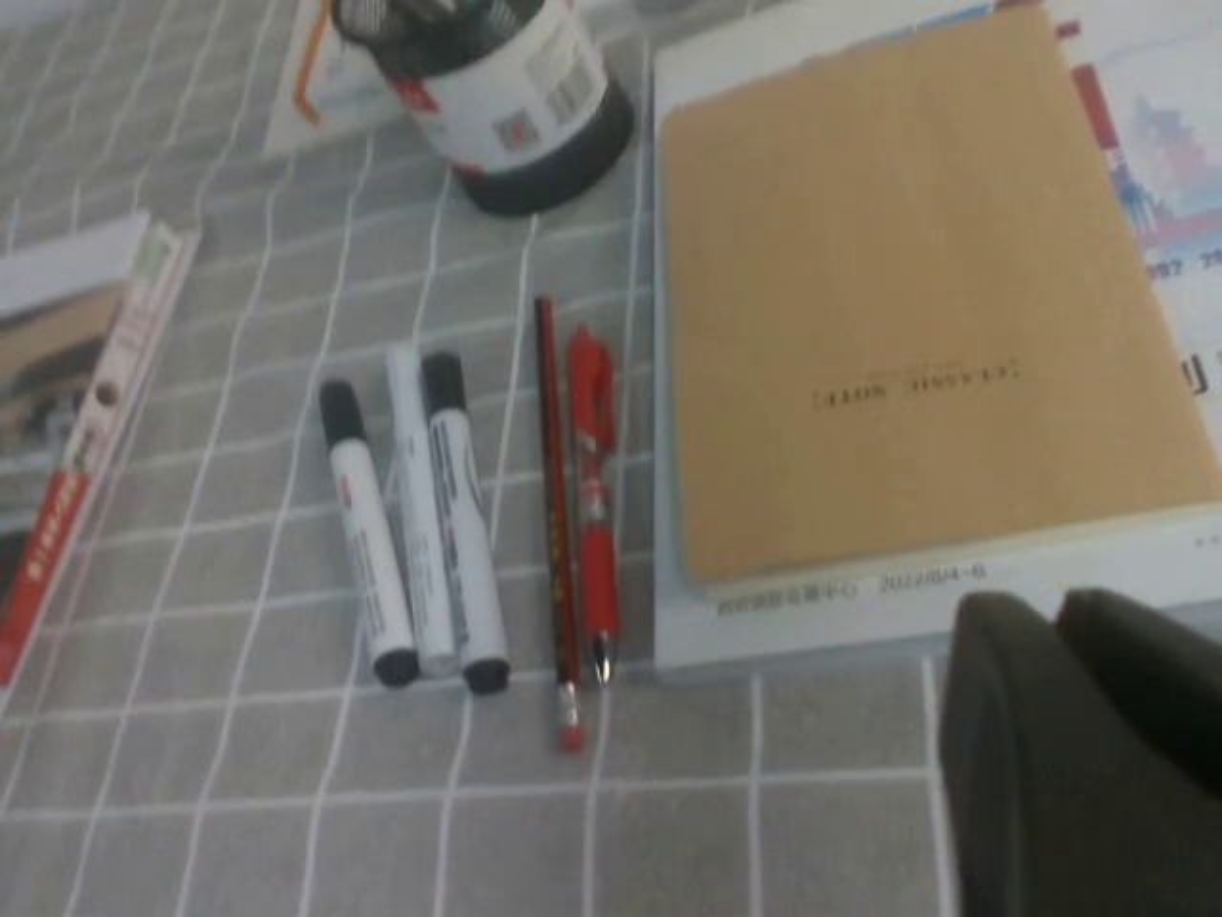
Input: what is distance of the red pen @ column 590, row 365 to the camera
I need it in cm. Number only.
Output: 41.5
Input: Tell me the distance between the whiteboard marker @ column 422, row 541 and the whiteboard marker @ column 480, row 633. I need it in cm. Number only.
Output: 4.7
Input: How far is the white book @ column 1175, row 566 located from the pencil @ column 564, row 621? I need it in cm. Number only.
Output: 17.3
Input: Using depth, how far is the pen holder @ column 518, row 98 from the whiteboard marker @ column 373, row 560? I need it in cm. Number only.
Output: 18.4
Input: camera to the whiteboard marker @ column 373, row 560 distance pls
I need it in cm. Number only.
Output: 40.0
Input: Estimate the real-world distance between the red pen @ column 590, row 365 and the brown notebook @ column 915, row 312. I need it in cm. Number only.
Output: 11.9
